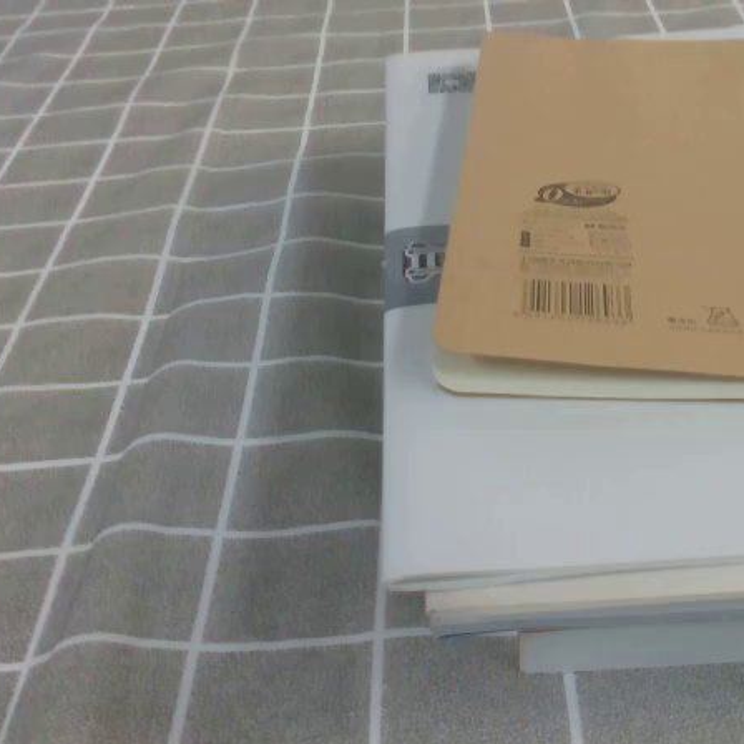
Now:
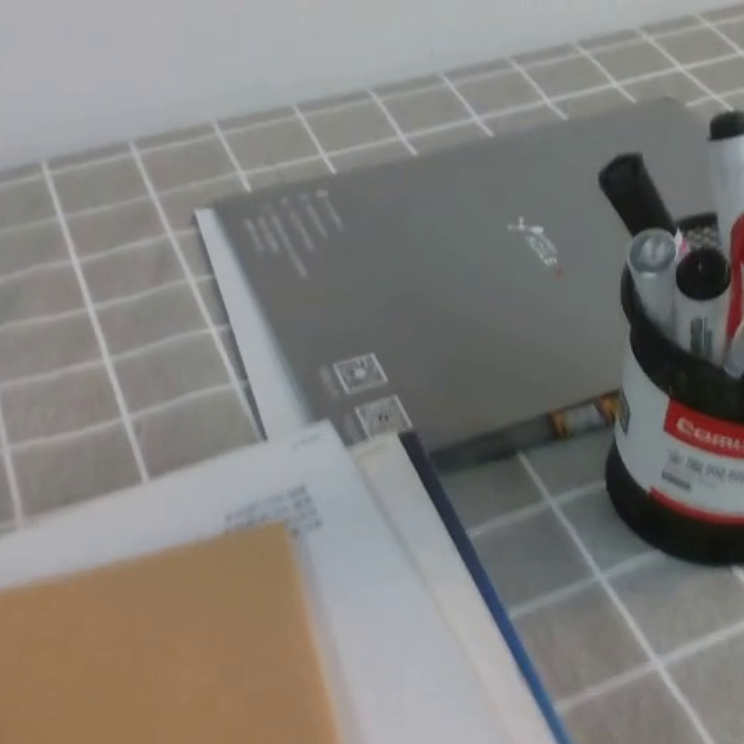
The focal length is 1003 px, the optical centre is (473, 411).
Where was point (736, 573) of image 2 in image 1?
out of view
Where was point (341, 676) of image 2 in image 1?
out of view
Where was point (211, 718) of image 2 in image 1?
out of view
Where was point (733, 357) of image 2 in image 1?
out of view
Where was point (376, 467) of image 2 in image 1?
out of view
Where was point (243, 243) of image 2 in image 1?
out of view
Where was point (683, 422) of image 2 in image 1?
out of view
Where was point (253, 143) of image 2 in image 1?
out of view
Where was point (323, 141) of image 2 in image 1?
out of view
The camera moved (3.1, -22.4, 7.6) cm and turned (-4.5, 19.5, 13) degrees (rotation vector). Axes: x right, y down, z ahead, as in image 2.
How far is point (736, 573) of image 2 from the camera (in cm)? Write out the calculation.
In image 1: out of view, so can't triangulate
Depth ≈ 37.7 cm
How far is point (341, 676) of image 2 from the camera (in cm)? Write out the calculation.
In image 1: out of view, so can't triangulate
Depth ≈ 29.0 cm
